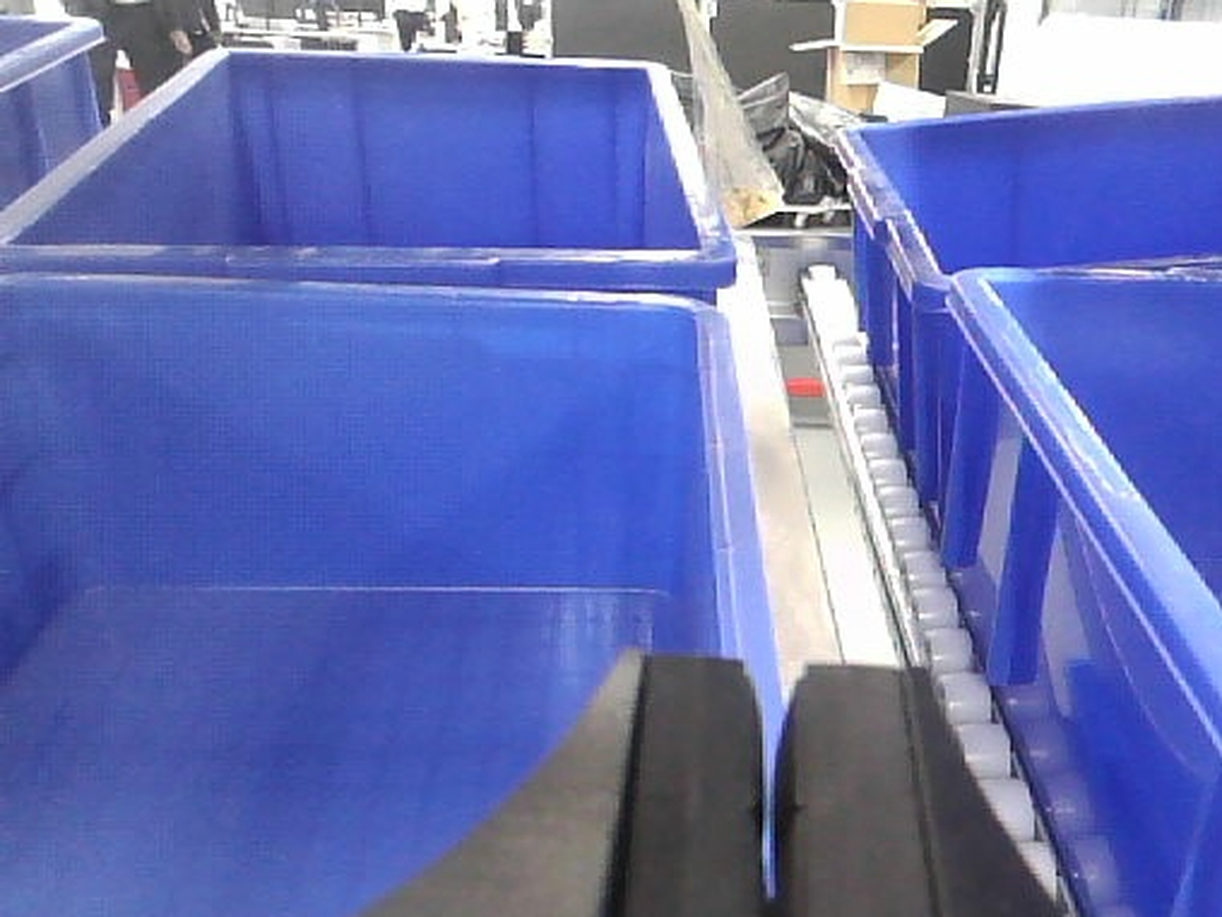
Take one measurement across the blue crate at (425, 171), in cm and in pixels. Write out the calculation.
Physical span ≈ 33.7 cm
Opposite edges: (78, 157), (705, 183)
Apparent span = √((705 - 78)² + (183 - 157)²) = 628 px
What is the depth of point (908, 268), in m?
0.636
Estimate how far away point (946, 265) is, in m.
0.939
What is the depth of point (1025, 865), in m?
0.090
